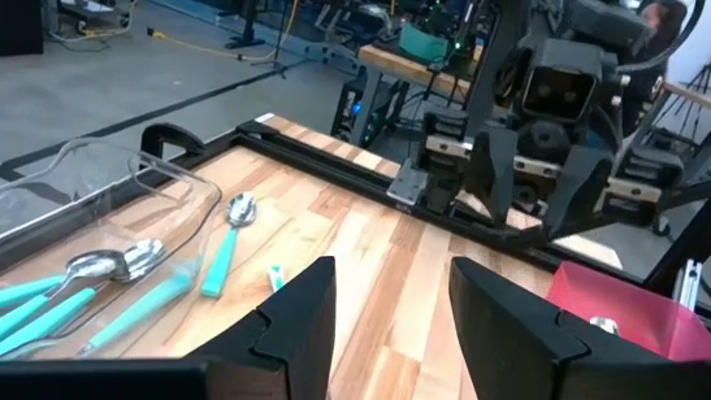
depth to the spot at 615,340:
63 millimeters.
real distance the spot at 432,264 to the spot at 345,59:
4574 millimeters.
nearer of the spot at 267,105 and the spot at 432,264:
The spot at 432,264.
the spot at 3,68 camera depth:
2608 millimeters.
